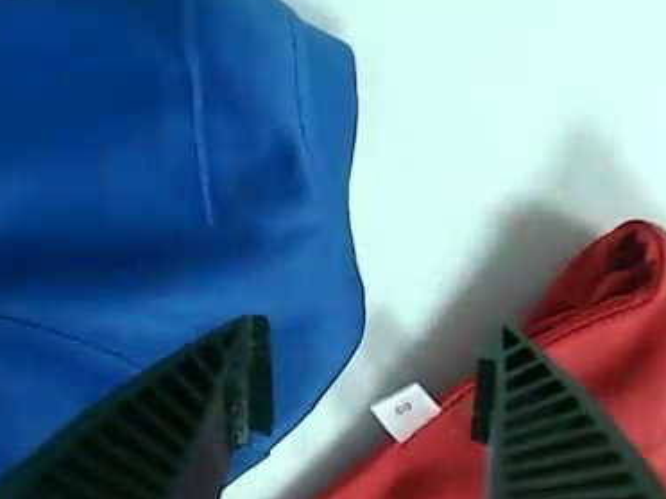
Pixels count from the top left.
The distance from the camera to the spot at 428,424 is 21.4 centimeters.
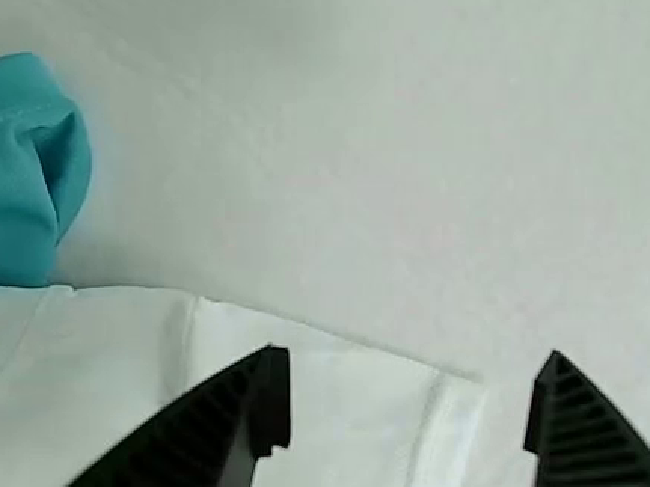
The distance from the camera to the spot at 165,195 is 24.3 centimeters.
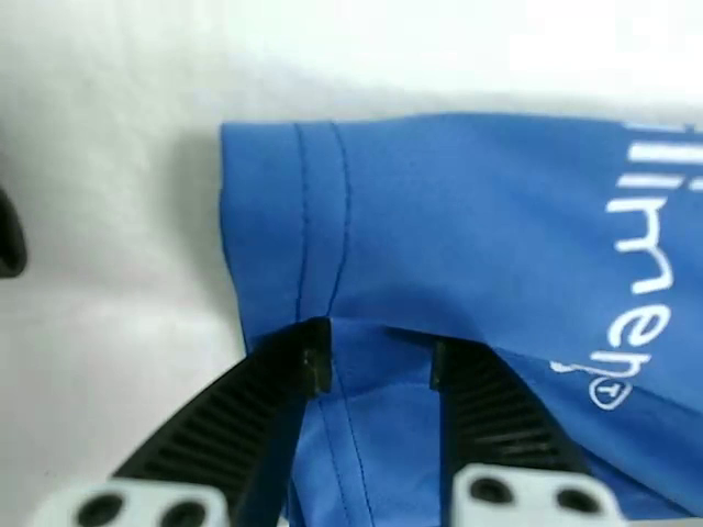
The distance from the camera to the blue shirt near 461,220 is 10.6 centimeters.
